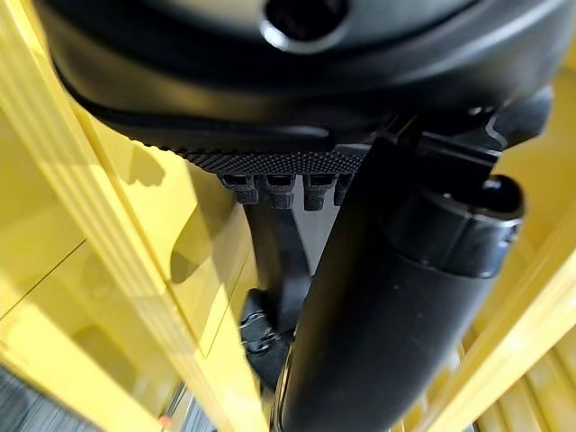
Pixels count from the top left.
range to the point at x=490, y=47 - 0.043 meters
range to the point at x=508, y=169 - 0.211 meters
range to the point at x=49, y=129 - 0.082 meters
range to the point at x=26, y=45 - 0.070 meters
range to the point at x=275, y=196 - 0.144 meters
range to the point at x=136, y=97 - 0.068 meters
estimated depth of the point at x=301, y=411 - 0.099 meters
Euclidean distance the point at x=275, y=196 to the point at x=301, y=411 - 0.095 meters
